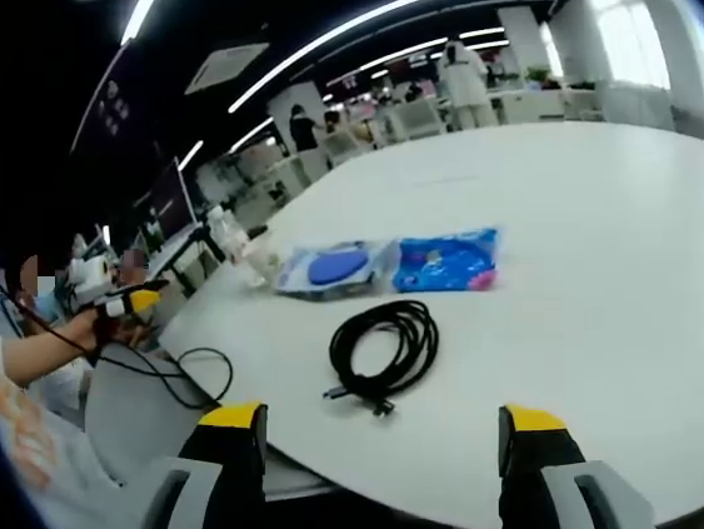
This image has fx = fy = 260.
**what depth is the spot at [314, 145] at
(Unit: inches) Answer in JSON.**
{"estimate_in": 130.6}

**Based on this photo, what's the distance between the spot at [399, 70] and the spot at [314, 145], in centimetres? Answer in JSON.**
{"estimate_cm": 150.9}

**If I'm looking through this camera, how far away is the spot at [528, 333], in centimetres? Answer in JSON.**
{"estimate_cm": 19.1}

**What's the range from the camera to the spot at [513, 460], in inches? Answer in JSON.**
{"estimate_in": 2.1}

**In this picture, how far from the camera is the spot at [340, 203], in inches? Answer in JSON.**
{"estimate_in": 28.0}

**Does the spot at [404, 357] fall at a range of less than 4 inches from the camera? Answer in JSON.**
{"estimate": false}

